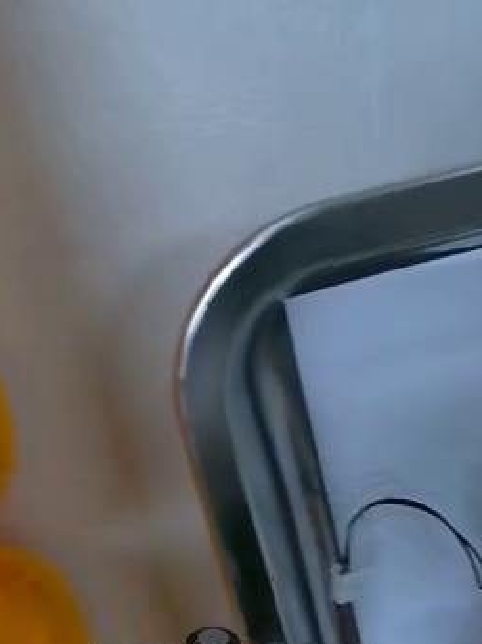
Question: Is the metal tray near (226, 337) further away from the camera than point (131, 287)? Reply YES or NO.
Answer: NO

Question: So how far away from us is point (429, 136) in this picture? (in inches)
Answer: around 6.8 in

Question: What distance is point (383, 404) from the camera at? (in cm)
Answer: around 18.6 cm

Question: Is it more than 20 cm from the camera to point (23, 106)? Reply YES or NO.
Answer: NO

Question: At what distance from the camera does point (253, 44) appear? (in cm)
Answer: around 16.5 cm

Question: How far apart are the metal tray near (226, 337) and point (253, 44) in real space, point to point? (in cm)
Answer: around 6.6 cm

